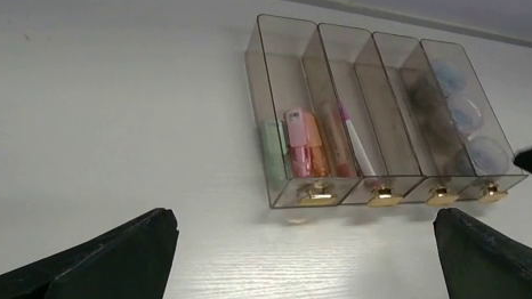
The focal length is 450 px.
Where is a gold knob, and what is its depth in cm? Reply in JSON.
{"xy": [438, 196], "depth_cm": 51.0}
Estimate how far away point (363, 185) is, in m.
0.463
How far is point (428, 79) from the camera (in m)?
0.600
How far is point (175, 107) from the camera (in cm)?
47.9
